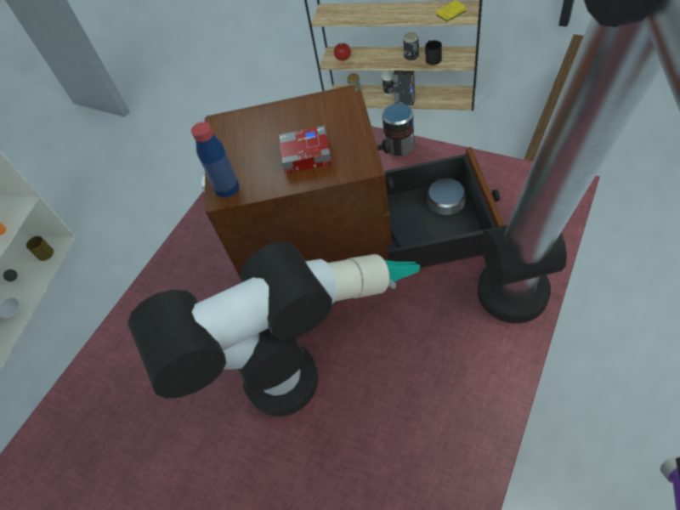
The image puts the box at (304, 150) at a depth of 0.924 meters.
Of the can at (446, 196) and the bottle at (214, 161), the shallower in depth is the bottle.
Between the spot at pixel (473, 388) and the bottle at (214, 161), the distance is 0.607 meters.
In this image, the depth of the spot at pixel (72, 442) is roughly 1.049 meters.
